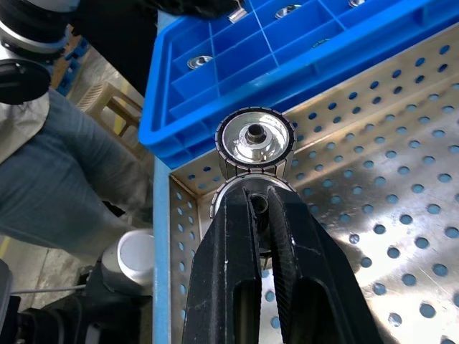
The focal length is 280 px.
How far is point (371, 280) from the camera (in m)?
0.149
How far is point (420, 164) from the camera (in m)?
0.170
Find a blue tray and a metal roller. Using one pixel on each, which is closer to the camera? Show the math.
Blue tray: pixel (270, 62), depth ≈ 24.8 cm
Metal roller: pixel (255, 139), depth ≈ 11.5 cm
Depths: 11.5 < 24.8
Closer to the camera: metal roller
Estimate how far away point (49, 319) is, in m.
0.285
